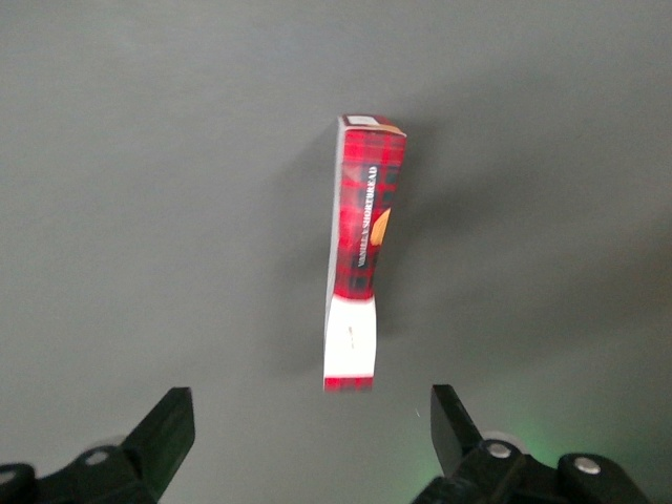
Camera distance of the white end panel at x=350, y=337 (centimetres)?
About 31.0 centimetres.
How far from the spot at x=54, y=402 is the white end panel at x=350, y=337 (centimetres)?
35.9 centimetres or so.
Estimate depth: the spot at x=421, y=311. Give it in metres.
Looks like 0.424 metres.
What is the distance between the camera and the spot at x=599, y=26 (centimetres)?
Somewhere near 32.9 centimetres.
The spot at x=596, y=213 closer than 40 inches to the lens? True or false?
True
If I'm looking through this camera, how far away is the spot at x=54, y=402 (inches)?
Looks like 17.4 inches.
